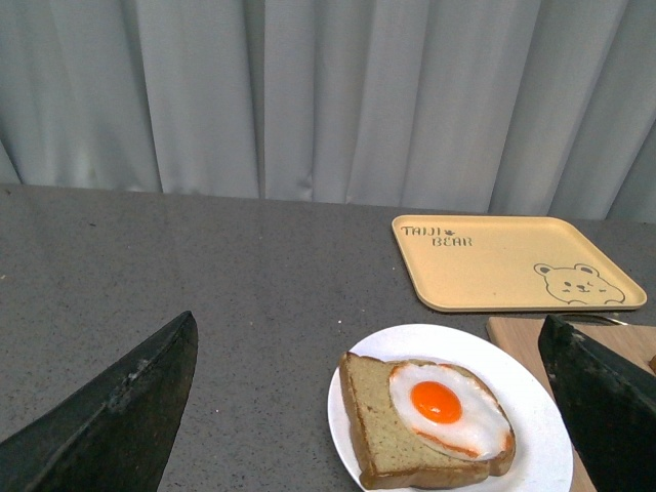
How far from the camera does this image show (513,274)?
582 millimetres

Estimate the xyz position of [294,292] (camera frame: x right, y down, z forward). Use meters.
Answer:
(-0.041, 0.051, 0.518)

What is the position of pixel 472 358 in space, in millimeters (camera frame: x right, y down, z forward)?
(146, 107, 412)

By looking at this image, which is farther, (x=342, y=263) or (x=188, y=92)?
(x=188, y=92)

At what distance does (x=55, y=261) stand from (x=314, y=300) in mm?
358

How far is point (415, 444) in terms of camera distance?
30.7 cm

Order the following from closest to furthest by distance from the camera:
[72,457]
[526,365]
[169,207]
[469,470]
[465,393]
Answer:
1. [72,457]
2. [469,470]
3. [465,393]
4. [526,365]
5. [169,207]

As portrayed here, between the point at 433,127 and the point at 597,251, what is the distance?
320 millimetres

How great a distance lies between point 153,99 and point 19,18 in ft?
0.66

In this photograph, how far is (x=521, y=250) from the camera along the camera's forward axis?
0.64 m

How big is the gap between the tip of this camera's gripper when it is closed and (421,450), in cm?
24.8

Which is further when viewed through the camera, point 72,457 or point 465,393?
point 465,393

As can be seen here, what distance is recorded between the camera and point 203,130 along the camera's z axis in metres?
0.66

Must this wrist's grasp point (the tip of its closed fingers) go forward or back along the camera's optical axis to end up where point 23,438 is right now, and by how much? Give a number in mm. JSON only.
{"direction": "back", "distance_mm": 41}

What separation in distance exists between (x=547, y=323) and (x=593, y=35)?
0.66 metres

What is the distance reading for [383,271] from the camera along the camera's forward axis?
1.865 feet

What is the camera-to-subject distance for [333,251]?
605mm

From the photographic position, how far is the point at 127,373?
0.07 m

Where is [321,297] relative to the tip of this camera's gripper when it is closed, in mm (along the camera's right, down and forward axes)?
(-18, 39, 411)

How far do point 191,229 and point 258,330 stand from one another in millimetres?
258

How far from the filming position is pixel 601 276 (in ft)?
1.93

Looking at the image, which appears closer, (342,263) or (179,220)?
(342,263)

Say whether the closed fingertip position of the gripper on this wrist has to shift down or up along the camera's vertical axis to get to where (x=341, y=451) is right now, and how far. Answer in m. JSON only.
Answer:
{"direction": "down", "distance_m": 0.136}

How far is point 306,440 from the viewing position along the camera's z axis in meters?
0.35

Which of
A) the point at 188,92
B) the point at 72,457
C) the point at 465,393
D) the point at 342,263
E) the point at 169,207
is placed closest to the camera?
the point at 72,457

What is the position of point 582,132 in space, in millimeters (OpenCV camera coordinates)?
(421, -196, 668)

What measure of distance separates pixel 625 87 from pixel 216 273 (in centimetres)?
67.3
